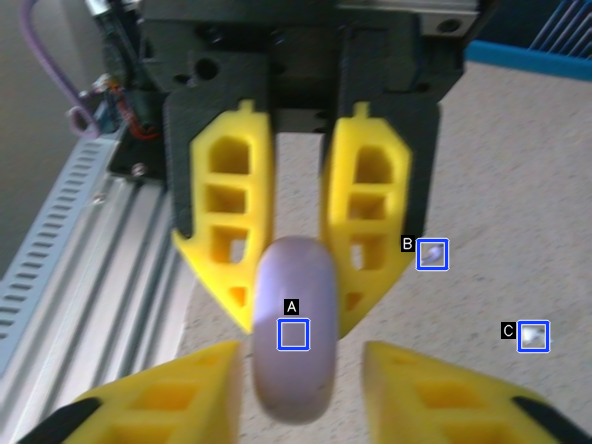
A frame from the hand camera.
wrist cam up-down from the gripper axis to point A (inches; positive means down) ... -0.7
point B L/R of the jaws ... right
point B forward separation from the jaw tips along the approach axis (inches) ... 10.6
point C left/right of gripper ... right
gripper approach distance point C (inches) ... 7.9
